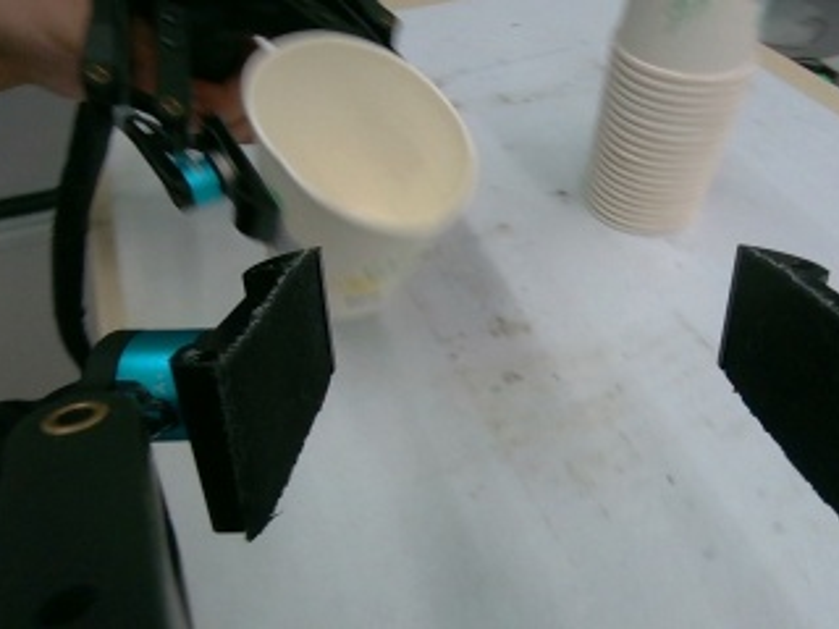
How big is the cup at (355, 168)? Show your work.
Physical span: about 8.1 cm
Opposite edges: (255, 54), (426, 248)
Apparent span = sqrt((426 - 255)^2 + (248 - 54)^2) = 259 px
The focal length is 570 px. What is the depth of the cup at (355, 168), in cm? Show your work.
Distance = focal length * physical span / apparent span = 570 * 8.1 / 259 = 17.8 cm
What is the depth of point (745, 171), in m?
0.386
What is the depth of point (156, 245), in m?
0.330
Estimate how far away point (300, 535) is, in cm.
22.4
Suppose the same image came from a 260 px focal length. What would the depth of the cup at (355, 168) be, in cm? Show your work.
Distance = focal length * physical span / apparent span = 260 * 8.1 / 259 = 8.1 cm
